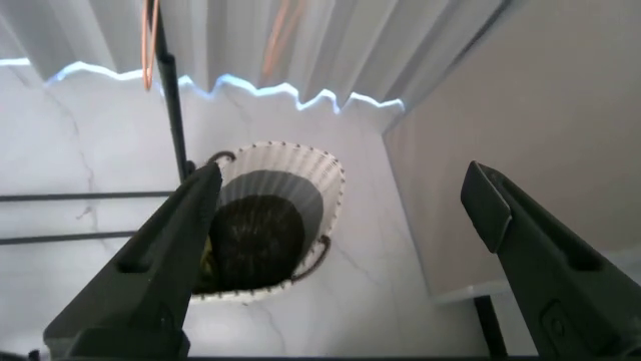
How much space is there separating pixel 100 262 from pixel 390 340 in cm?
102.3

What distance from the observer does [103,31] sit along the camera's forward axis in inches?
44.74

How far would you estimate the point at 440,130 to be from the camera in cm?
126.6

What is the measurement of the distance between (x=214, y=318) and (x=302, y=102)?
3.221 feet

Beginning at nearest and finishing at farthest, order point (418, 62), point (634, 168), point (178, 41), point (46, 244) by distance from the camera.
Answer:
point (634, 168) → point (46, 244) → point (178, 41) → point (418, 62)

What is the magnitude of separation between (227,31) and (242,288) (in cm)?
92.2

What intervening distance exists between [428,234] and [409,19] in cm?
83.5

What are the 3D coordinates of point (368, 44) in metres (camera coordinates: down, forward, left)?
(-0.529, 1.267, -0.202)

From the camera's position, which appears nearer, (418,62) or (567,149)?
(567,149)

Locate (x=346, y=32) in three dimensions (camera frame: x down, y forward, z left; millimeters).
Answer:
(-555, 1219, -111)

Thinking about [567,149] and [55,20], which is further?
[55,20]

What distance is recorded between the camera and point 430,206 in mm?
1303

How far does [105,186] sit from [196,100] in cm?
50.0

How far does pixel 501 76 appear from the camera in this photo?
40.58 inches

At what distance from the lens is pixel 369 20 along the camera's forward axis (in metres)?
1.182

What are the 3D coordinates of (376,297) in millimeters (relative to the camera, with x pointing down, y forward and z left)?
(450, 1229, -227)

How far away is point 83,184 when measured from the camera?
43.76 inches

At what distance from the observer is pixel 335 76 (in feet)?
4.711

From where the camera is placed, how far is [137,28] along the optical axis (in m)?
1.152

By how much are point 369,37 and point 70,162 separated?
1.185 meters

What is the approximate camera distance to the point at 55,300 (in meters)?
0.950

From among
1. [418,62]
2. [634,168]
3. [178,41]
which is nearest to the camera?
[634,168]

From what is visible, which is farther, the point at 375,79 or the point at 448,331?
the point at 375,79
